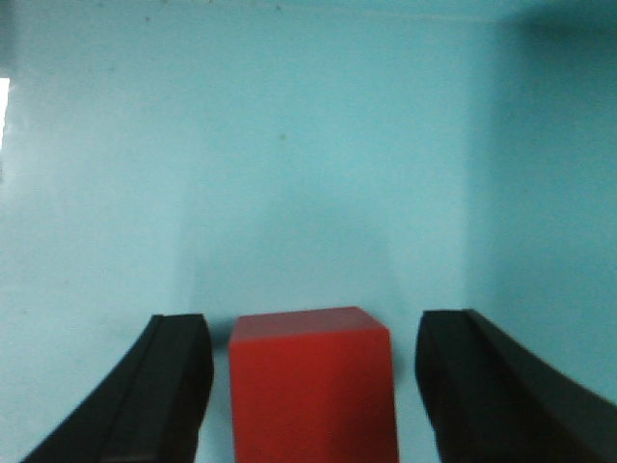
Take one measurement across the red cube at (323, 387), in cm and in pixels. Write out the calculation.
Actual size ≈ 3.6 cm
Endpoints: (231, 394), (393, 383)
Apparent size = √((393 − 231)² + (394 − 383)²) = 162 px
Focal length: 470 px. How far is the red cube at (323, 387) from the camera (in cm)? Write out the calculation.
Distance from the camera = focal length × actual size / apparent size = 470 × 3.6 / 162 = 10.4 cm
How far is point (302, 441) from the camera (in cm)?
10.4
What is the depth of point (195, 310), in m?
0.139
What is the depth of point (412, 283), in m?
0.146
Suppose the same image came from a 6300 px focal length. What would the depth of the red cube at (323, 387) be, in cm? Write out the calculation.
Distance from the camera = focal length × actual size / apparent size = 6300 × 3.6 / 162 = 140.0 cm
